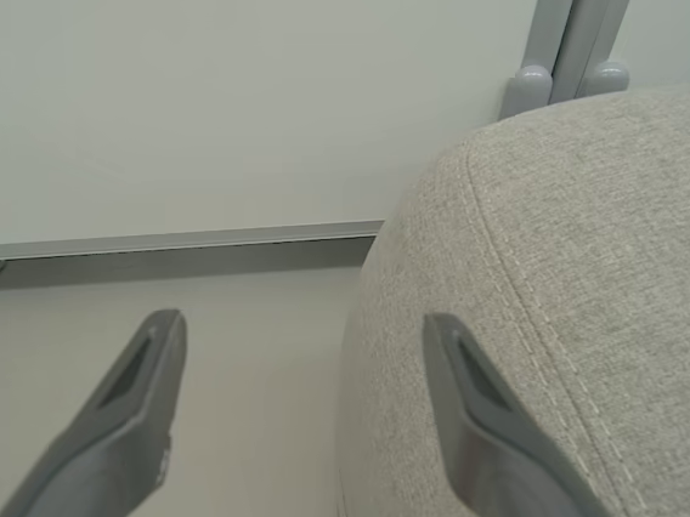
closest between point (255,486) and point (604,311): Point (604,311)
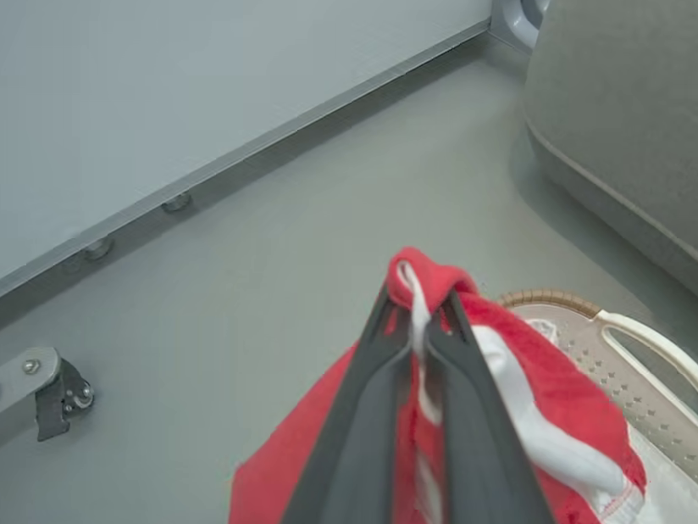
closest between point (580,93) and the laundry basket at (625,391): The laundry basket at (625,391)
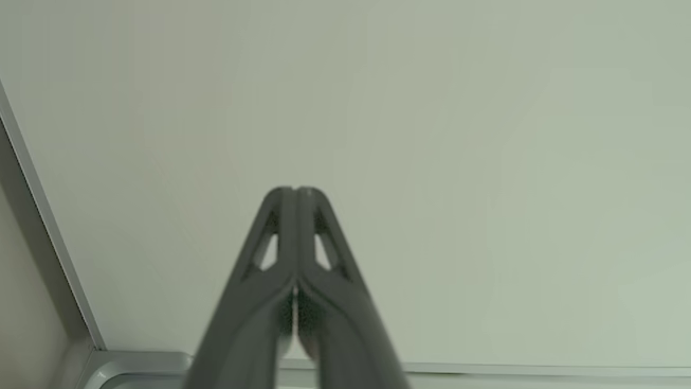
closest between point (687,341) and the wall panel at (449,22): The wall panel at (449,22)
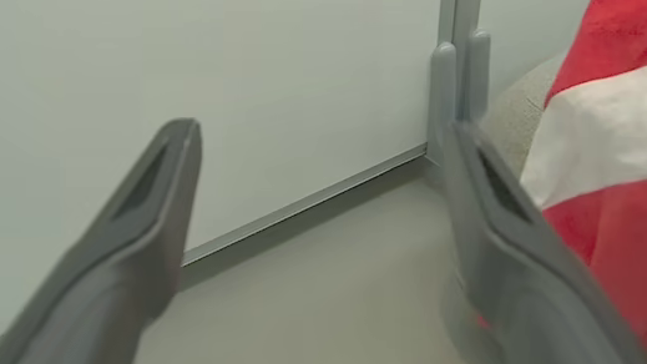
closest between point (329,238) and point (1,69): Point (1,69)
